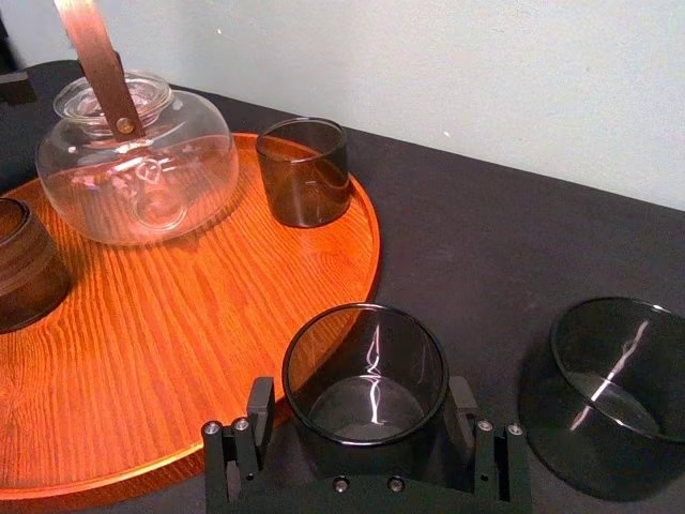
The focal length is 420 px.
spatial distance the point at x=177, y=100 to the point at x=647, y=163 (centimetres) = 35.7
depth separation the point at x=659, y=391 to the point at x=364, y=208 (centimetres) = 12.9
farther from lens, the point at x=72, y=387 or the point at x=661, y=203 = point at x=661, y=203
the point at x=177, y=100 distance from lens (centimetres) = 30.7
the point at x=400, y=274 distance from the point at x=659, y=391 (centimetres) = 15.1
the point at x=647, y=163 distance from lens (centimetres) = 32.0
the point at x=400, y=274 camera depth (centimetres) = 28.5
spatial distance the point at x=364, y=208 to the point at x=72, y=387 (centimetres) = 21.8
